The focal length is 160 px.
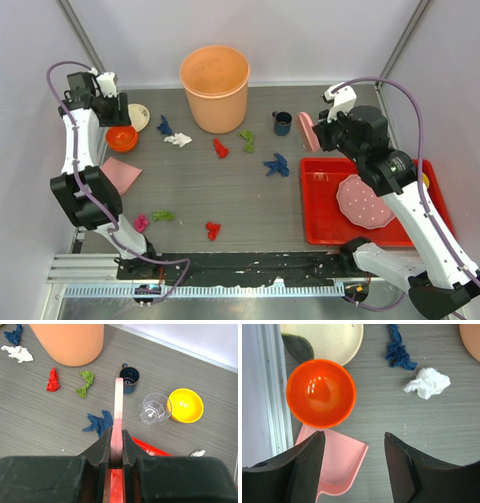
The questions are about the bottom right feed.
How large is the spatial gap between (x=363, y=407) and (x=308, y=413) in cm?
11.5

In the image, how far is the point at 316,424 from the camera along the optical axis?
0.853ft

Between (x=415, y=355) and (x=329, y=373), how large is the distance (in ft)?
0.58

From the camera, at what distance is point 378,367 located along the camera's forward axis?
0.32 metres

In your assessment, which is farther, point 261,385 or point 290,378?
point 261,385

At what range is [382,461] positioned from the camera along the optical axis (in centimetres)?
35.2

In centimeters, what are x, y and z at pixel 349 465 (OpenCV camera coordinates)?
(-2.6, 11.7, 35.0)

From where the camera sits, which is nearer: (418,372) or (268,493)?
(268,493)

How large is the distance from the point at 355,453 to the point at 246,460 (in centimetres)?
21.4

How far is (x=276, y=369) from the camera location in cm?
32.4

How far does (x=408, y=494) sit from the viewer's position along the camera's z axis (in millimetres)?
82

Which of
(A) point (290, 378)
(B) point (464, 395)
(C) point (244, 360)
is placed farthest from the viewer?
(B) point (464, 395)

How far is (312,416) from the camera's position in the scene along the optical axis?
0.887 feet

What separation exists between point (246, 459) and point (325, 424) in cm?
17.7

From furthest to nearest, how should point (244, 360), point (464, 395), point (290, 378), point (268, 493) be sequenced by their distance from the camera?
point (464, 395) > point (244, 360) > point (290, 378) > point (268, 493)

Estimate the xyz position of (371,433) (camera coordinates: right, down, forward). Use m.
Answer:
(0.022, 0.043, 0.340)

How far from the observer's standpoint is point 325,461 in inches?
13.60

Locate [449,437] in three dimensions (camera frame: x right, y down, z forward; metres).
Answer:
(0.197, 0.052, 0.350)

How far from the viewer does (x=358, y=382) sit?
1.055 feet

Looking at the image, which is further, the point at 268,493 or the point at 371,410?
the point at 371,410

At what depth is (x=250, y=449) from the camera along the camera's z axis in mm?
308

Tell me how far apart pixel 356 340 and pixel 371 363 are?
5.2 centimetres

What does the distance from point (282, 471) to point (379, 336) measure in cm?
30.9
